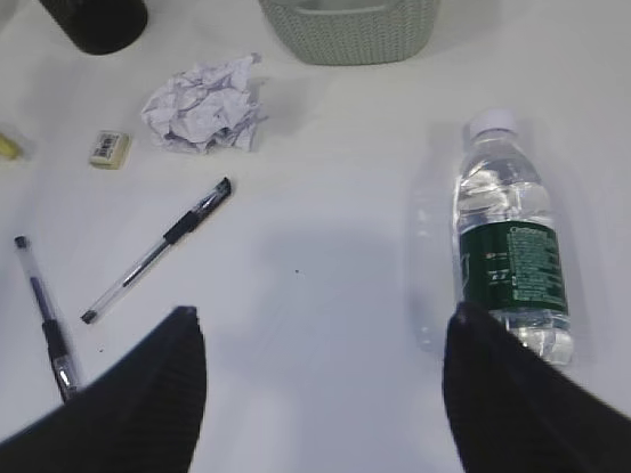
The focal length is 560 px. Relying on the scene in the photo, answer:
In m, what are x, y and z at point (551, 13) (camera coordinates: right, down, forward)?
(0.199, -0.189, 0.461)

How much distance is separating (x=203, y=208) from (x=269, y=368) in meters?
0.136

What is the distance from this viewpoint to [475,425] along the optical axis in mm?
101

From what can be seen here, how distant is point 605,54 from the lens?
438 mm

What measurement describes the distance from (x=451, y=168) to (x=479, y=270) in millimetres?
112

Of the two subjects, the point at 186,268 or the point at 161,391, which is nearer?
the point at 161,391

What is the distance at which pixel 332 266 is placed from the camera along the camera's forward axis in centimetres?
41.2

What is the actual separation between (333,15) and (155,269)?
236mm

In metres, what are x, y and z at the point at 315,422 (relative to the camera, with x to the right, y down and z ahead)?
(0.000, 0.121, 0.374)

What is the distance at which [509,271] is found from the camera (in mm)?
327

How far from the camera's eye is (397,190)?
1.397 ft

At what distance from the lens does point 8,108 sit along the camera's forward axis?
20.88 inches

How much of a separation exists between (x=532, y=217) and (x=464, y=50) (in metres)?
0.189

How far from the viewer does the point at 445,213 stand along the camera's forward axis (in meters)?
0.411

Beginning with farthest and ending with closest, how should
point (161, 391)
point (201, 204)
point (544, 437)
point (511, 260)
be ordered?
1. point (201, 204)
2. point (511, 260)
3. point (161, 391)
4. point (544, 437)

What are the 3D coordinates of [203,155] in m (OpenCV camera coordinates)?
(-0.094, -0.068, 0.470)

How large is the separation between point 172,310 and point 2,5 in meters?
0.408

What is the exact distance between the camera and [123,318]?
42.7 centimetres

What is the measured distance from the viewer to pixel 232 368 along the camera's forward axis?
39.8 centimetres

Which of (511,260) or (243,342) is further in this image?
(243,342)

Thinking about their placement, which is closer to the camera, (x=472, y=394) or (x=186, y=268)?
(x=472, y=394)

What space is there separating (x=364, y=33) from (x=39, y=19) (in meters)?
0.355

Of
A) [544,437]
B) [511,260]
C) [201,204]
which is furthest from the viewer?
[201,204]
